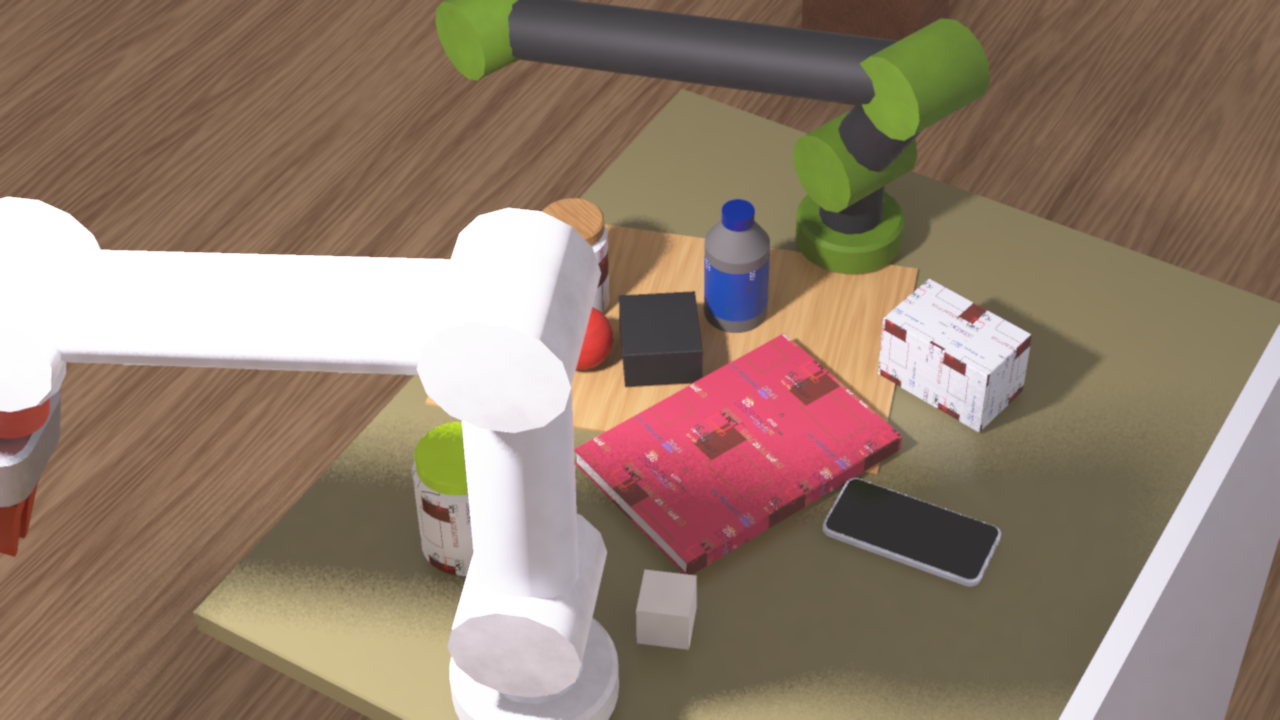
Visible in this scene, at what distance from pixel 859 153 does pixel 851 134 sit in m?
0.019

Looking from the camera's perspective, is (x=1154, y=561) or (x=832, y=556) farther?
(x=832, y=556)

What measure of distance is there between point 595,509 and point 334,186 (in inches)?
64.13

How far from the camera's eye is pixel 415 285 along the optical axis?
4.677ft

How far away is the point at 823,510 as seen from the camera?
73.70 inches

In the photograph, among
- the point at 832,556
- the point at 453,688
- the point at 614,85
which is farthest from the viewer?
the point at 614,85

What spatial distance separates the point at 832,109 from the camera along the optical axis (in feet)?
11.524

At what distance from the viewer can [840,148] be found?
1987mm

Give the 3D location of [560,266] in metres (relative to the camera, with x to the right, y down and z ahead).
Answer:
(-0.052, -0.061, 1.427)

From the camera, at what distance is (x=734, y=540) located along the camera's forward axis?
1.831 meters

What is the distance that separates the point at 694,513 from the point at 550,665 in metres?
0.269

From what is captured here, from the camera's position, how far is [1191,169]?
133.73 inches

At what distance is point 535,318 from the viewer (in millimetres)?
1388

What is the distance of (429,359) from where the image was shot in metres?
1.407

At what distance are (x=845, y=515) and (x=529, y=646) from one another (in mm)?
366

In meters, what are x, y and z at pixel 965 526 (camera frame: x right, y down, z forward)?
(0.277, 0.142, 1.847)

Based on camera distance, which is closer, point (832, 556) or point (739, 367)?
point (832, 556)
